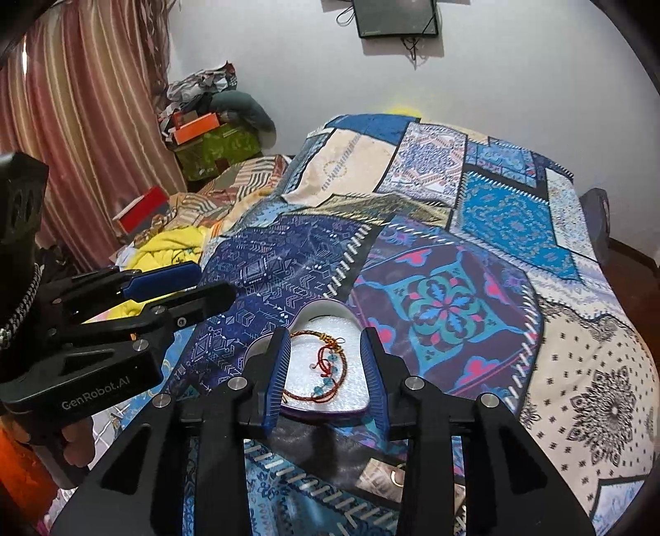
[request] Would you say the patchwork bedspread at 445,313 lies more than 11in from where the camera is? Return a boolean.
[reply] false
[request] Estimate depth: the heart-shaped box at 354,390.
[reply] Seen from the camera, the heart-shaped box at 354,390 lies at a depth of 6.7in.
[request] What's the distance between the patchwork bedspread at 445,313 and the heart-shaped box at 354,390?
[reply] The actual distance between the patchwork bedspread at 445,313 and the heart-shaped box at 354,390 is close to 4.1in.
[request] Say the depth of the spot at 253,224.
[reply] The spot at 253,224 has a depth from the camera of 14.5in.
[request] Please report the distance between the lens and the spot at 441,117.
[reply] The spot at 441,117 sits 41.2in from the camera.
